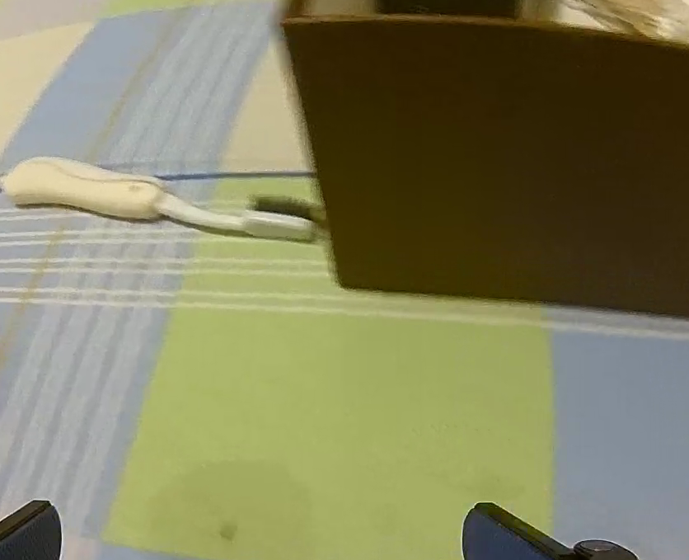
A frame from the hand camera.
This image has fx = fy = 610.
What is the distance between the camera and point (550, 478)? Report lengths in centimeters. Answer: 19.0 centimeters
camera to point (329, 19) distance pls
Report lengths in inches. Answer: 5.8 inches
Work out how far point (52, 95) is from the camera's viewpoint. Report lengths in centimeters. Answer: 35.6 centimeters
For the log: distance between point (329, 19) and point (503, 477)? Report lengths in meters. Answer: 0.148 meters
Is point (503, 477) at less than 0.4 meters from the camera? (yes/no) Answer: yes
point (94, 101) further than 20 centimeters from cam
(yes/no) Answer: yes
